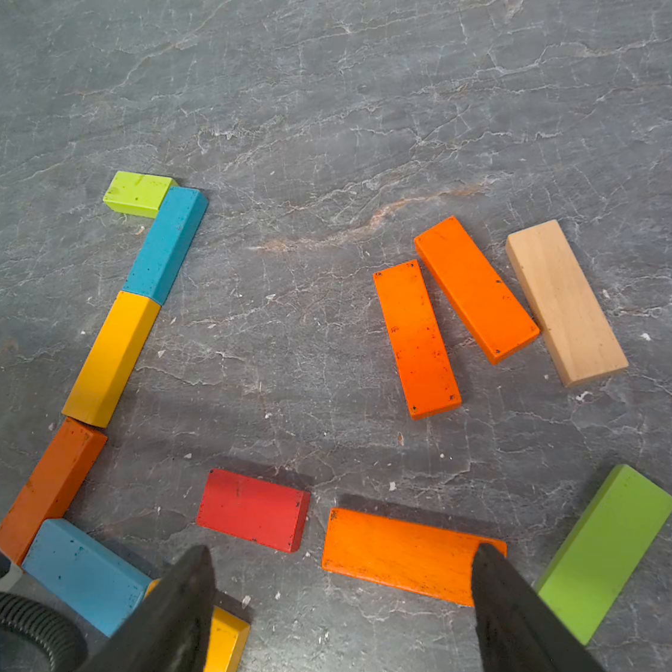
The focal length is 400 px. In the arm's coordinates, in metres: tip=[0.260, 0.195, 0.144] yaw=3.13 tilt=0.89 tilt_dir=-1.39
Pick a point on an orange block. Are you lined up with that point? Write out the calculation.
Orange block: pixel (502, 327)
Where the gripper would land, going straight down: (400, 554)
Offset right in the picture ≈ 0.064 m
Offset up in the picture ≈ 0.110 m
Picture right, in the arm's axes = (cos(yaw), sin(yaw)) = (cos(3.13), sin(3.13)) = (-1.000, 0.012)
Picture up, in the arm's axes = (-sin(yaw), cos(yaw)) = (-0.012, -1.000)
Move = offset right × picture right + offset up × picture up = 0.064 × (-1.000, 0.012) + 0.110 × (-0.012, -1.000) = (-0.065, -0.109) m
Target = tip + move = (0.260, 0.195) + (-0.065, -0.109) = (0.195, 0.086) m
Length of the move = √((-0.065)² + (-0.109)²) = 0.127 m
Lined up (within 0.02 m)? 0.127 ≥ 0.02, so no
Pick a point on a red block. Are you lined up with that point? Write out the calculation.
Red block: pixel (254, 510)
Where the gripper would land, going straight down: (400, 554)
Offset right in the picture ≈ -0.081 m
Offset up in the picture ≈ 0.019 m
Picture right, in the arm's axes = (cos(yaw), sin(yaw)) = (cos(3.13), sin(3.13)) = (-1.000, 0.012)
Picture up, in the arm's axes = (-sin(yaw), cos(yaw)) = (-0.012, -1.000)
Move = offset right × picture right + offset up × picture up = -0.081 × (-1.000, 0.012) + 0.019 × (-0.012, -1.000) = (0.081, -0.020) m
Target = tip + move = (0.260, 0.195) + (0.081, -0.020) = (0.341, 0.175) m
Length of the move = √(0.081² + (-0.020)²) = 0.083 m
Lined up (within 0.02 m)? 0.083 ≥ 0.02, so no
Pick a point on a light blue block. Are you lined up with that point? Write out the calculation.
Light blue block: pixel (167, 243)
Where the gripper would land, going straight down: (400, 554)
Offset right in the picture ≈ -0.168 m
Offset up in the picture ≈ 0.199 m
Picture right, in the arm's axes = (cos(yaw), sin(yaw)) = (cos(3.13), sin(3.13)) = (-1.000, 0.012)
Picture up, in the arm's axes = (-sin(yaw), cos(yaw)) = (-0.012, -1.000)
Move = offset right × picture right + offset up × picture up = -0.168 × (-1.000, 0.012) + 0.199 × (-0.012, -1.000) = (0.166, -0.201) m
Target = tip + move = (0.260, 0.195) + (0.166, -0.201) = (0.426, -0.006) m
Length of the move = √(0.166² + (-0.201)²) = 0.261 m
Lined up (within 0.02 m)? 0.261 ≥ 0.02, so no
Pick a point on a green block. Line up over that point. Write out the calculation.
Green block: pixel (614, 532)
Where the gripper would land, going straight down: (400, 554)
Offset right in the picture ≈ 0.099 m
Offset up in the picture ≈ 0.009 m
Picture right, in the arm's axes = (cos(yaw), sin(yaw)) = (cos(3.13), sin(3.13)) = (-1.000, 0.012)
Picture up, in the arm's axes = (-sin(yaw), cos(yaw)) = (-0.012, -1.000)
Move = offset right × picture right + offset up × picture up = 0.099 × (-1.000, 0.012) + 0.009 × (-0.012, -1.000) = (-0.099, -0.008) m
Target = tip + move = (0.260, 0.195) + (-0.099, -0.008) = (0.161, 0.187) m
Length of the move = √((-0.099)² + (-0.008)²) = 0.099 m
Lined up before moving (within 0.02 m)? 0.099 ≥ 0.02, so no
